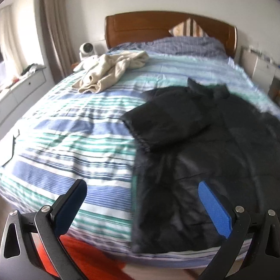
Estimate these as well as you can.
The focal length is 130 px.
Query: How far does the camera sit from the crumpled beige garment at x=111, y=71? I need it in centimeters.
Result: 67.1
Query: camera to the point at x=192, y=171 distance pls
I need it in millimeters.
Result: 228
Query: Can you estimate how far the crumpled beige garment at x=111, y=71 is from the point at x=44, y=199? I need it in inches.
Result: 27.3
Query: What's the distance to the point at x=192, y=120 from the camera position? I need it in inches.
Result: 12.5
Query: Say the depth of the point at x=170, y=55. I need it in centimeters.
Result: 103.7
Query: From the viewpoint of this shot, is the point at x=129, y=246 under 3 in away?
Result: no
